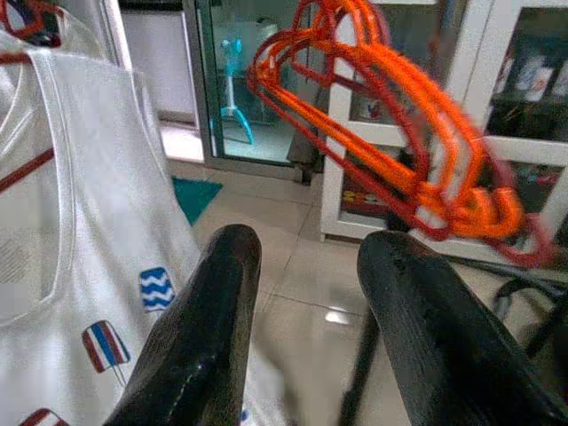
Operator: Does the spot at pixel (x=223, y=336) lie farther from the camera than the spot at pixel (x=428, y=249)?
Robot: nope
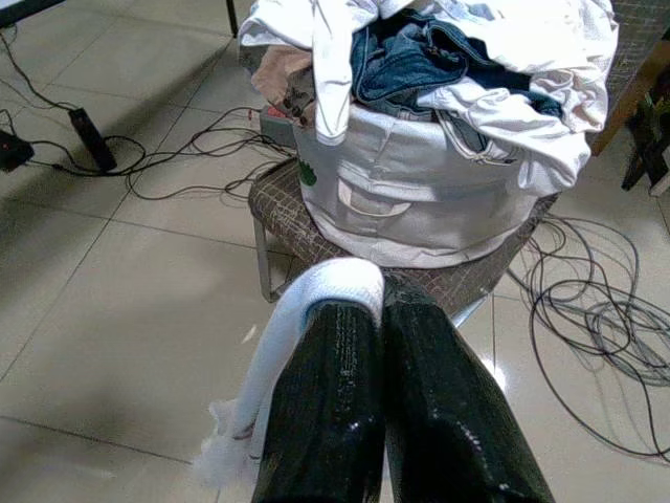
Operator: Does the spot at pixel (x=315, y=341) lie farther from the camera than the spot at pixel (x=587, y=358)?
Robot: nope
